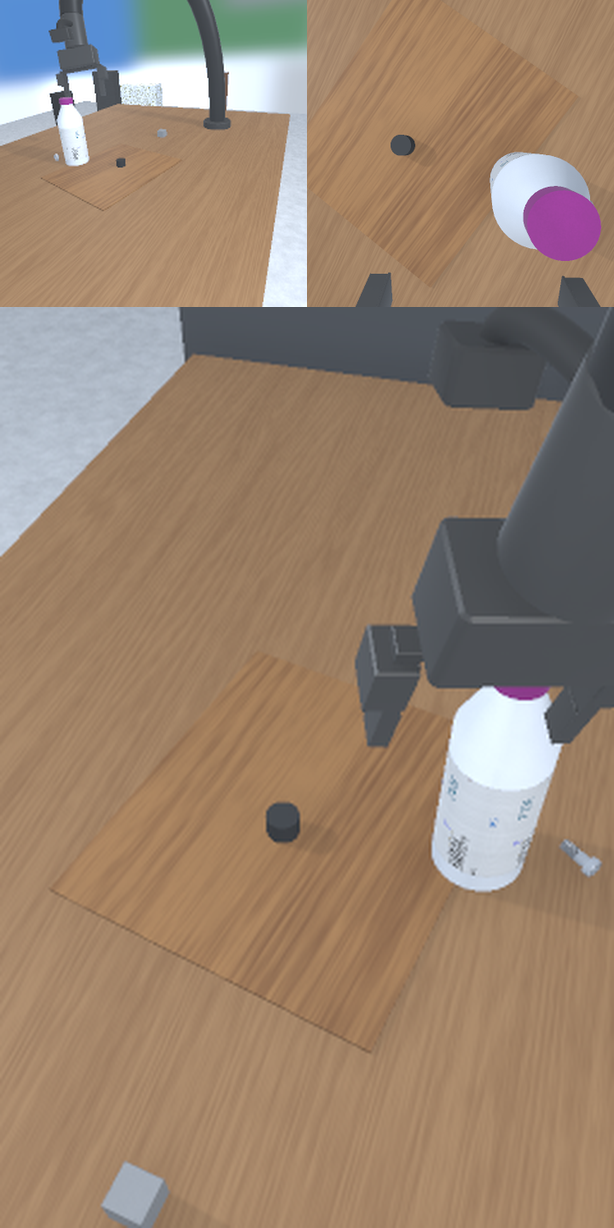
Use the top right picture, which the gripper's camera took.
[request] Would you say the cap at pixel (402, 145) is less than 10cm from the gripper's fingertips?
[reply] No.
